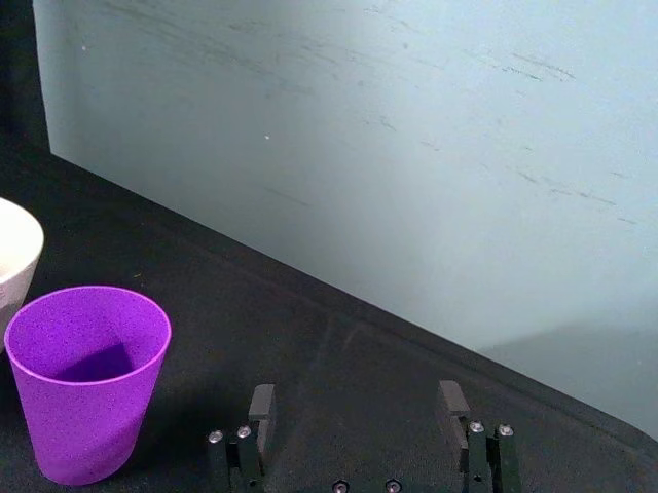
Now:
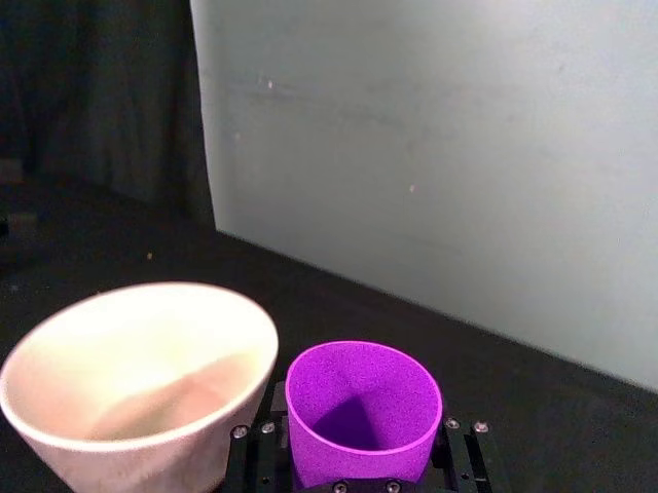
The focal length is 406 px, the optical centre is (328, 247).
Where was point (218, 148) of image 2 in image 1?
[59, 58]
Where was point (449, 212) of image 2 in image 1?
[299, 166]
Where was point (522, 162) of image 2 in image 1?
[366, 128]
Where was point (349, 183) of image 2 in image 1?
[205, 123]
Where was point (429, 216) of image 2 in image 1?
[280, 167]
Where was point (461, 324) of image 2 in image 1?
[272, 263]
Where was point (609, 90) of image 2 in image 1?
[440, 74]
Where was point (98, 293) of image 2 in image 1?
out of view
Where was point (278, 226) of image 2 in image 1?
[127, 159]
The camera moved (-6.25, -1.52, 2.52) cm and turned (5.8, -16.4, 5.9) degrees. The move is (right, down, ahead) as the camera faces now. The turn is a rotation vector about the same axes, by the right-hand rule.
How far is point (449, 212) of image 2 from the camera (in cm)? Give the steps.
Same point in image 1: (299, 166)
Lens distortion: small
With the camera's turn undone = (299, 166) rotated by (-5.8, 16.4, -5.9) degrees = (410, 205)
Parallax in x = 410 - 449 = -39 px
Pixels from centre = 410 - 328 = 82 px
Depth = (focal length * move right - pixels from centre * move ahead) / parallax = (406 * (-6.25) - 82 * 2.52) / (-39) = (-2537.5 - 206.64) / (-39) = -2744.14 / (-39) = 70.4 cm
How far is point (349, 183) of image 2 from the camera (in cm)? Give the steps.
Same point in image 1: (205, 123)
Lens distortion: small
With the camera's turn undone = (205, 123) rotated by (-5.8, 16.4, -5.9) degrees = (317, 178)
Parallax in x = 317 - 349 = -32 px
Pixels from centre = 317 - 328 = -11 px
Depth = (focal length * move right - pixels from centre * move ahead) / parallax = (406 * (-6.25) - (-11) * 2.52) / (-32) = (-2537.5 - (-27.72)) / (-32) = -2509.78 / (-32) = 78.4 cm
